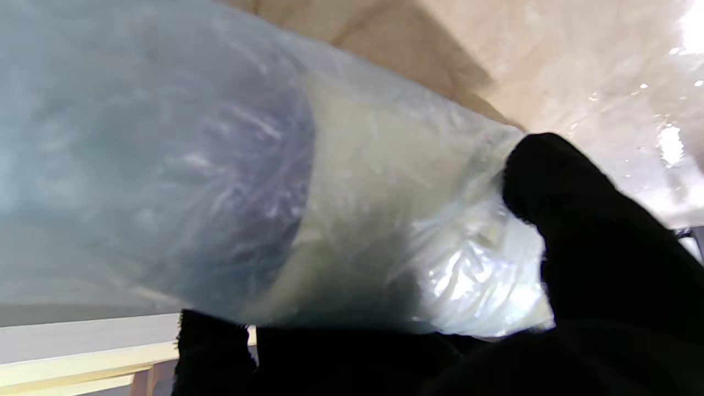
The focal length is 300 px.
please estimate depth for the surface at (311,16) -> Roughly 72mm.
please estimate depth for the surface at (595,87) -> Roughly 110mm.
please estimate depth for the surface at (175,316) -> Roughly 376mm.
please estimate depth for the surface at (550,89) -> Roughly 110mm.
please estimate depth for the surface at (395,70) -> Roughly 91mm.
